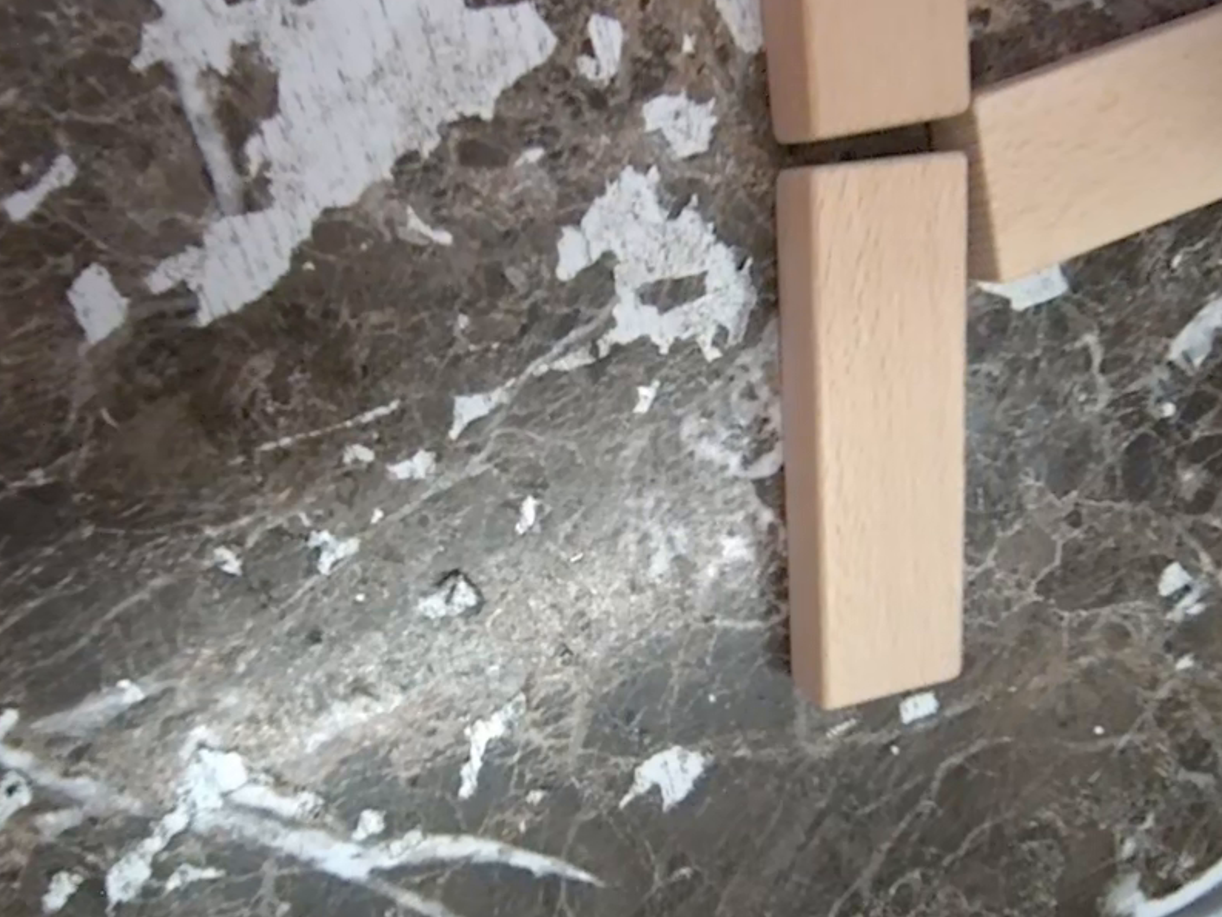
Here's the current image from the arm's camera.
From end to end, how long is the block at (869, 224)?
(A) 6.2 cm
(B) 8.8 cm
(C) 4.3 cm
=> (B)
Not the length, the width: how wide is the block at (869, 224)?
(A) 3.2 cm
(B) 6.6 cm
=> (A)
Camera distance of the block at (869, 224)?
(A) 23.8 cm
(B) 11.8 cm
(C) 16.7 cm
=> (C)
